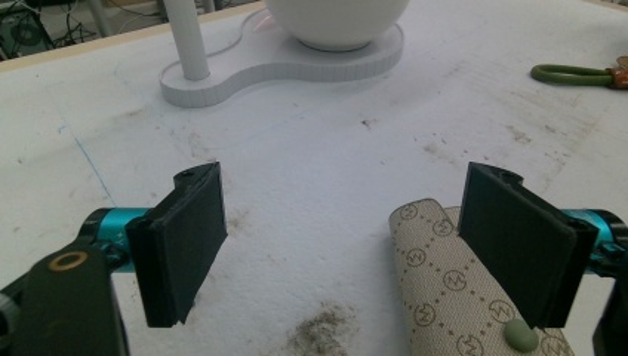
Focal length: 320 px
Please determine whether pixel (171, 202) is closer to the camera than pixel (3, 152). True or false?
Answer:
true
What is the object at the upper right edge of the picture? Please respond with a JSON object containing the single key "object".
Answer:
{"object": "green cord loop with a brown end"}
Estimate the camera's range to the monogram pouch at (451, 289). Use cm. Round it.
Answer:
roughly 12 cm
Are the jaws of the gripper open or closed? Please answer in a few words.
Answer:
The jaws are open.
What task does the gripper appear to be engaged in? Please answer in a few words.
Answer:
Apparently grasping a patterned beige pouch
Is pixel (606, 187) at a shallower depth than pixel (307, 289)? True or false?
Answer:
false
